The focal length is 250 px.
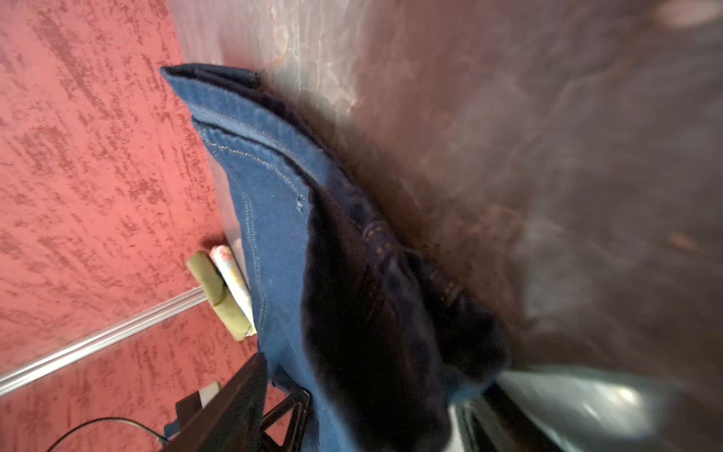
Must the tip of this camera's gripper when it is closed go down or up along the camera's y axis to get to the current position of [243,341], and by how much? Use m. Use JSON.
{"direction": "down", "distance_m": 0.297}

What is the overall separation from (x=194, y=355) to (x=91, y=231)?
43.2 cm

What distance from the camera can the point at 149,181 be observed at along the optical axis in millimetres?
487

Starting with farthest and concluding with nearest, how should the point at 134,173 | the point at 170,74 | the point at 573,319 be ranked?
the point at 134,173 → the point at 170,74 → the point at 573,319

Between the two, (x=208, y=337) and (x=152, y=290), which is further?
(x=208, y=337)

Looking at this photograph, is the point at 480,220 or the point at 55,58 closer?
the point at 480,220

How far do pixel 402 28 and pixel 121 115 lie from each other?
19.84 inches

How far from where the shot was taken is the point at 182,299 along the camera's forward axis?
0.795 metres

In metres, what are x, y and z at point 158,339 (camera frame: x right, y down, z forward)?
(-0.579, 0.323, 0.741)

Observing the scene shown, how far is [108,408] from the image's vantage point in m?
0.634

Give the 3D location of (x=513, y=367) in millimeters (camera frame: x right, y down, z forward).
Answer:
(46, 40, 74)

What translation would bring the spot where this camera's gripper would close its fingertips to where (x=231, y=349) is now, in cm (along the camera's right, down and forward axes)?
(-38.2, 31.2, 67.7)

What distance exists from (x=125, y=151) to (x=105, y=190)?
3.31 inches

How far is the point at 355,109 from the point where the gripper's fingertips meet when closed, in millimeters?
90

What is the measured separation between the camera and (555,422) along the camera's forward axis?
0.069 metres

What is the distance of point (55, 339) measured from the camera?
0.623 meters

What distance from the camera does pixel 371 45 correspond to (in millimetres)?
80

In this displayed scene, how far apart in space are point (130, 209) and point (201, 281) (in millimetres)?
216

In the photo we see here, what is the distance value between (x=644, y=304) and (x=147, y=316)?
3.284 ft

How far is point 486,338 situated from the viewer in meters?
0.073

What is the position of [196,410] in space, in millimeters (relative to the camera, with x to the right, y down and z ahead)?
(-184, 202, 291)

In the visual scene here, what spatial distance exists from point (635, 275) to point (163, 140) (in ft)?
1.915

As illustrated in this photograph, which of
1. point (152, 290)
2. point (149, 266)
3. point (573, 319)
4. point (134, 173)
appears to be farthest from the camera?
point (152, 290)

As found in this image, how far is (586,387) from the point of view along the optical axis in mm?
60

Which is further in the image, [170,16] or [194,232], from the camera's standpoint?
[194,232]

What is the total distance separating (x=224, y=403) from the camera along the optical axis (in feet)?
0.226

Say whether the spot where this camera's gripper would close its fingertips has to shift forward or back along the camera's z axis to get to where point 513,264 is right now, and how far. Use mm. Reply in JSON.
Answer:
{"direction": "back", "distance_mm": 30}
